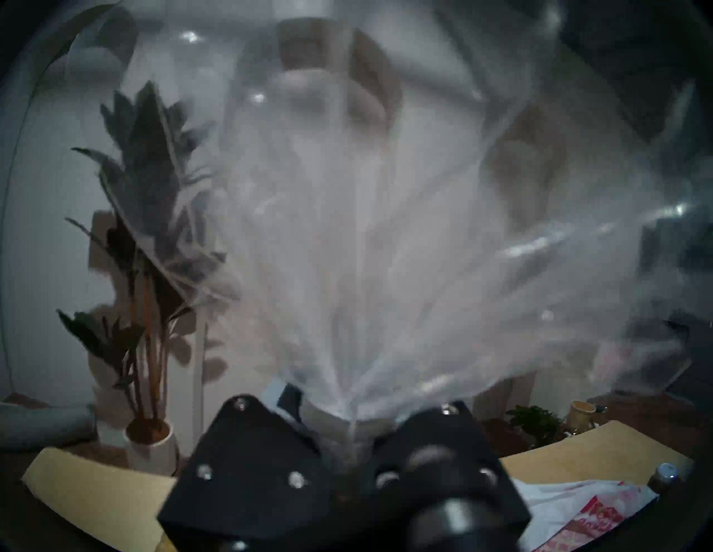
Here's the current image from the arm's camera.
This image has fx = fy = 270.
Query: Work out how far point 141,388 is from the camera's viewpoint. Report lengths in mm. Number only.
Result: 1051
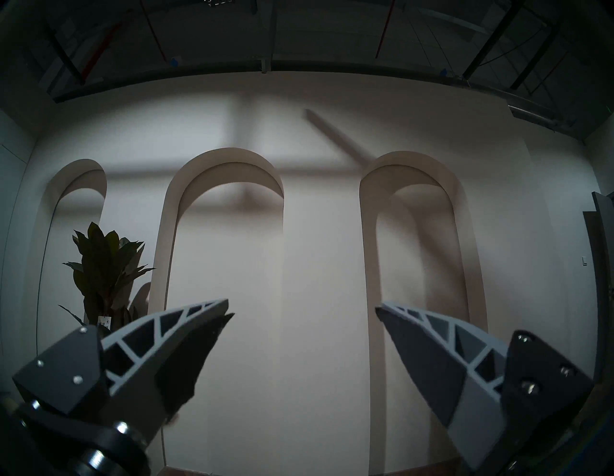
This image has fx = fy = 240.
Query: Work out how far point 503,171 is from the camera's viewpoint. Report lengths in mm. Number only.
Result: 1638
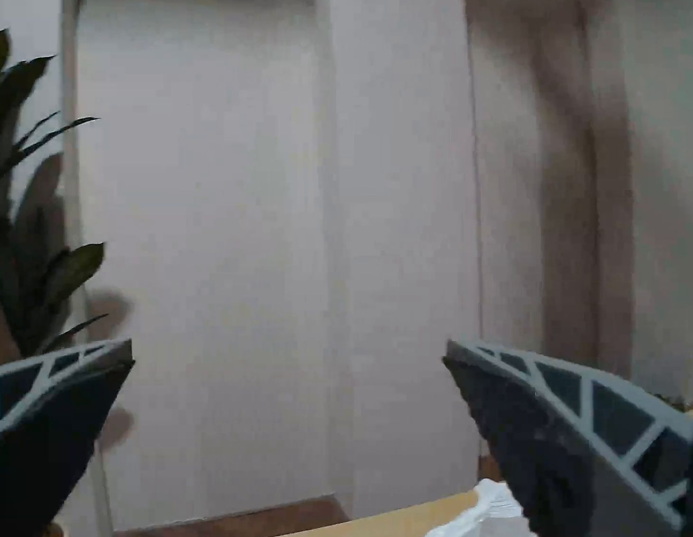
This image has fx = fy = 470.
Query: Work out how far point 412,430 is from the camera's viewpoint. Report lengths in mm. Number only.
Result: 1616
